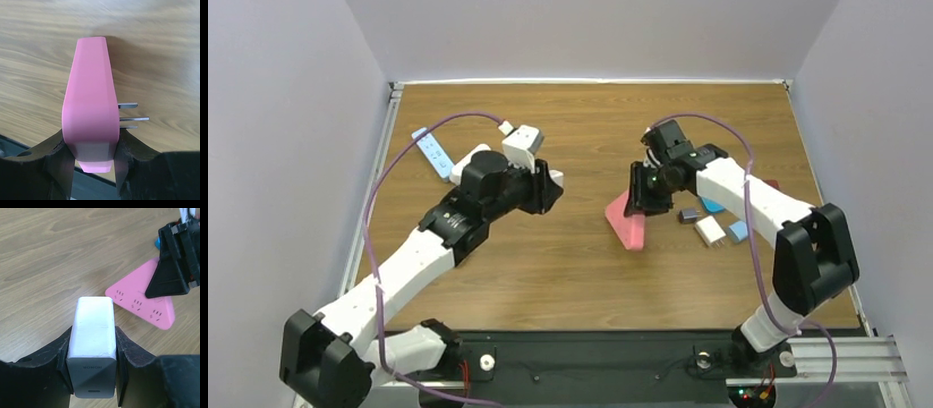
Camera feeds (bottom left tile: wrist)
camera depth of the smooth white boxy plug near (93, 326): 102 millimetres
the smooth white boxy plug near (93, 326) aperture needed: 27 millimetres
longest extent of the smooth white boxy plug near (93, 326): 73 millimetres
